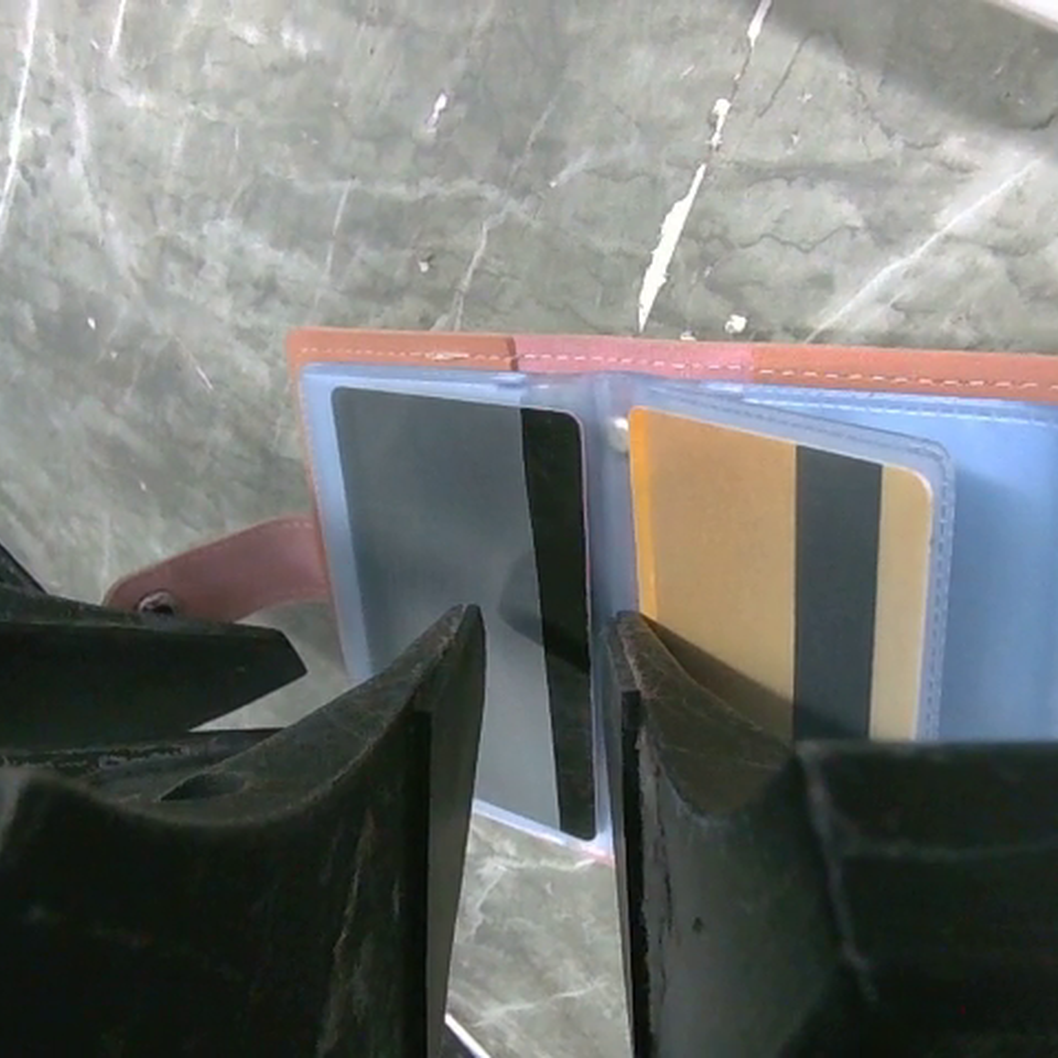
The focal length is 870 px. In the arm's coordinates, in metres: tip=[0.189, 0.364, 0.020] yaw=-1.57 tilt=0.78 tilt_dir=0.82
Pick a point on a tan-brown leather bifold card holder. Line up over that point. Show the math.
Tan-brown leather bifold card holder: at (924, 545)
Where the gripper would land: (567, 615)
Gap right in the image: about 0.056 m
Gap up in the image: about 0.027 m
Image right, in the arm's axes = (cos(yaw), sin(yaw)) = (cos(-1.57), sin(-1.57)) = (0.001, -1.000)
Image up, in the arm's axes = (-sin(yaw), cos(yaw)) = (1.000, 0.001)
Move = gap right * image right + gap up * image up = 0.056 * (0.001, -1.000) + 0.027 * (1.000, 0.001) = (0.027, -0.056) m
Target = tip + move = (0.189, 0.364) + (0.027, -0.056) = (0.216, 0.308) m
Distance to move = sqrt(0.027^2 + (-0.056)^2) = 0.062 m
Lined up before the move (within 0.02 m)? 0.062 >= 0.02, so no
